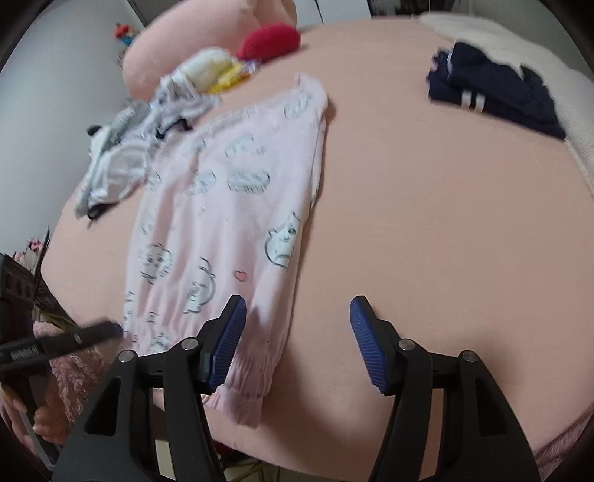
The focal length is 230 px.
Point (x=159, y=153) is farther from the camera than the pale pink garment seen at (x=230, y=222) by 14.6 cm.
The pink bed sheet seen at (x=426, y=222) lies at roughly 13.6 cm from the camera.
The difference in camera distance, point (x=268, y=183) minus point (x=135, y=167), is -12.2 cm.
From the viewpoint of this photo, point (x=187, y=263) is 17.1 cm away.
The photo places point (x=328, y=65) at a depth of 33.2 cm.
